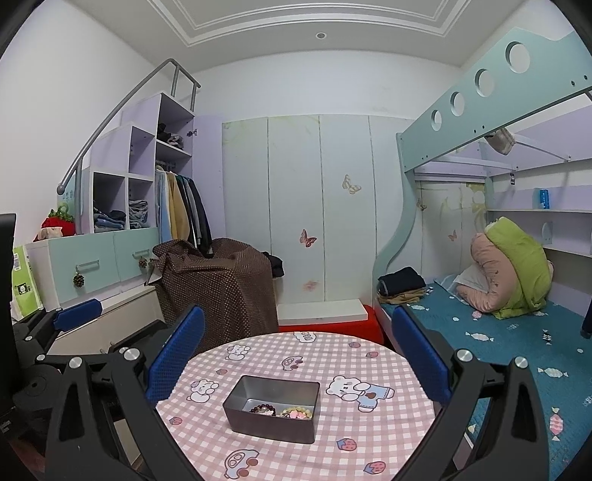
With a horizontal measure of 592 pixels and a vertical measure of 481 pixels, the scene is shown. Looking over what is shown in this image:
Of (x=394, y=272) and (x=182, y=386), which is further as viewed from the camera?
(x=394, y=272)

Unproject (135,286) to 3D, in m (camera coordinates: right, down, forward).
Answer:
(-0.811, 0.231, 0.964)

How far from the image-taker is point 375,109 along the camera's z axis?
1589mm

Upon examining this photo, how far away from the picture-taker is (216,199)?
1666mm

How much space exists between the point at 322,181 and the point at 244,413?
1.586m

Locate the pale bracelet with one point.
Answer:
(297,413)

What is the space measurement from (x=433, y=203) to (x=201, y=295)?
1.736m

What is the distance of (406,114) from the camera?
1569 millimetres

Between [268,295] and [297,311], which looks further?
[297,311]

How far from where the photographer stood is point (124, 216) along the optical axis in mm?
928

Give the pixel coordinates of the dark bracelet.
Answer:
(263, 410)

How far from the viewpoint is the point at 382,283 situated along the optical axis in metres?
1.496

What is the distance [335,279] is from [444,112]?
1354mm

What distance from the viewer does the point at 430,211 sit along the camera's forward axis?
162.2 centimetres

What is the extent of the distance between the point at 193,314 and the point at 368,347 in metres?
0.559

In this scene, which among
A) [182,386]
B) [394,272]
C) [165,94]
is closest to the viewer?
[182,386]

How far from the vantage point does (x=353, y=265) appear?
1.715 metres

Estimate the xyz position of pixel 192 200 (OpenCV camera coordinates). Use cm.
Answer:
(-70.5, -27.0, 147.8)

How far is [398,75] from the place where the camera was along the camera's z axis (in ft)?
5.025
